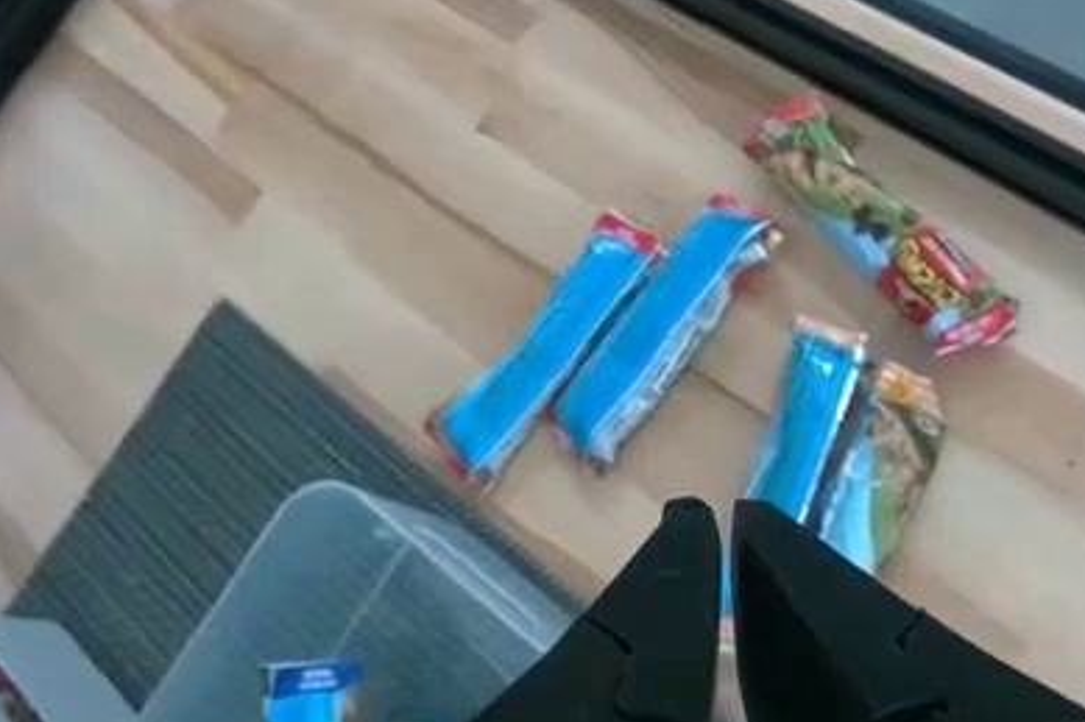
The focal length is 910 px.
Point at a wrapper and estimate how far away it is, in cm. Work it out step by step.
Location: (896, 246)
Endpoints: (769, 118), (991, 342)
Span in the image = √((991 − 769)² + (342 − 118)²) = 315 px
Actual span ≈ 12.7 cm
Depth = focal length × actual span ÷ span in the image = 910 × 12.7 ÷ 315 = 36.7 cm
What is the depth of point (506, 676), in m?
0.377
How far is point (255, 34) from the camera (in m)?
0.490
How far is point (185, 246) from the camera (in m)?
0.476
